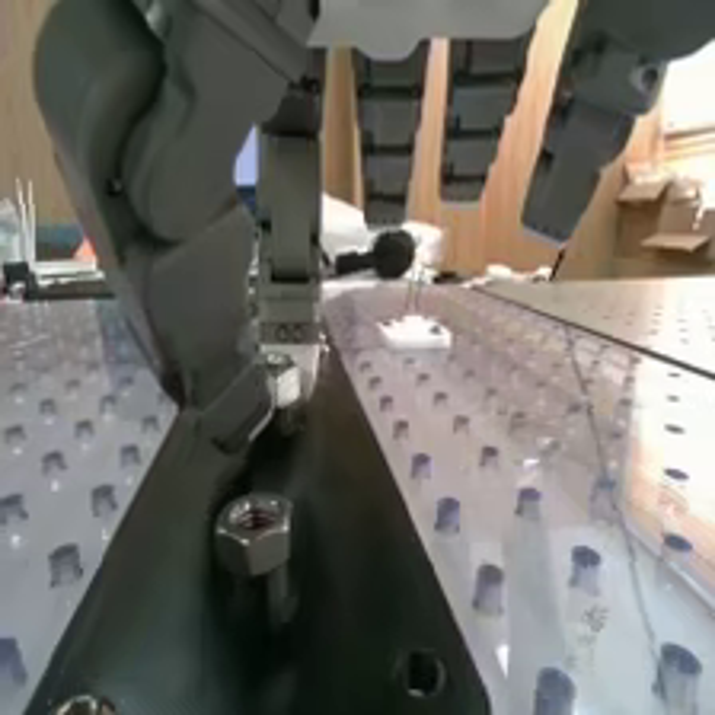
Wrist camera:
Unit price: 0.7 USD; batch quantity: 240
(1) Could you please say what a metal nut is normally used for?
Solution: A metal nut is normally threaded onto a bolt to fasten parts together.
(2) Give an estimate of the distance between the metal nut at (285, 381) and the spot at (627, 193). (Unit: mm)
Solution: 3370
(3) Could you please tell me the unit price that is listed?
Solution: The listed unit price is 0.7 USD.
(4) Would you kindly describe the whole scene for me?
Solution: A dark grey robotic hand reaches down over a black plate, with its fingers close to a shiny metal nut and another nut standing nearer the camera. The plate lies on a clear surface with rows of holes, and a small white object sits further back. Wood-toned panels and cardboard boxes can be seen in the background.
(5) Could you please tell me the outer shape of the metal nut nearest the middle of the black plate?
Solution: The nut has a hexagonal outer shape.
